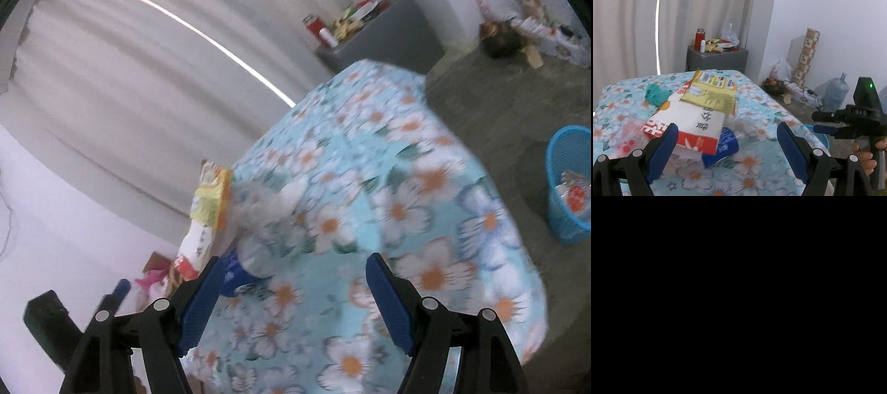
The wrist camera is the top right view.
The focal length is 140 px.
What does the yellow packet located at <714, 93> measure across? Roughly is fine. 9 cm
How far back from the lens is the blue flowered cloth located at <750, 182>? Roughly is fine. 22 cm
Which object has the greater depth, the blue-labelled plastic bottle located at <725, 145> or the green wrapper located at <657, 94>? the green wrapper
